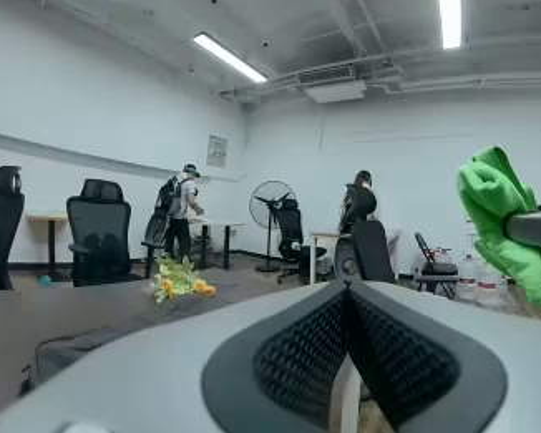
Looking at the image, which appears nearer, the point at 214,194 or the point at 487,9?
the point at 487,9

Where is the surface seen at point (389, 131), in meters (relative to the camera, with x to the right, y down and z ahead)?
(1.746, -1.246, 3.284)

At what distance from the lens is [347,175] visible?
3699 millimetres

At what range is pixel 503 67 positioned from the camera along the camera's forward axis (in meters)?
2.074

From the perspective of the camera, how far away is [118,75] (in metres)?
2.938

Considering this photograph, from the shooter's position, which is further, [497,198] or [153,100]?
[153,100]

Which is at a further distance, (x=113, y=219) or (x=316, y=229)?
(x=316, y=229)

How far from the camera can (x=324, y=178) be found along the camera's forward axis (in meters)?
3.933

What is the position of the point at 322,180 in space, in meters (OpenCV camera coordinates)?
(0.827, -0.578, 3.946)

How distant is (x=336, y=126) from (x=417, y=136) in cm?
134.8

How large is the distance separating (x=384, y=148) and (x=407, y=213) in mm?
1039

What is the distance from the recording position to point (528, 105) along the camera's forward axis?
201.5cm

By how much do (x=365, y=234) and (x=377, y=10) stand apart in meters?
2.757

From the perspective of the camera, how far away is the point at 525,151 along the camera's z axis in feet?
7.010

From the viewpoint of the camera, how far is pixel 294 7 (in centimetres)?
230.9

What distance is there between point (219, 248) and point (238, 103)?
2.722 meters

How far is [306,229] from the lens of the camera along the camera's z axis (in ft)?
13.549

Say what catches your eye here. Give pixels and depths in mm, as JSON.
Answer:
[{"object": "cloth", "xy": [492, 194], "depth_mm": 148}]
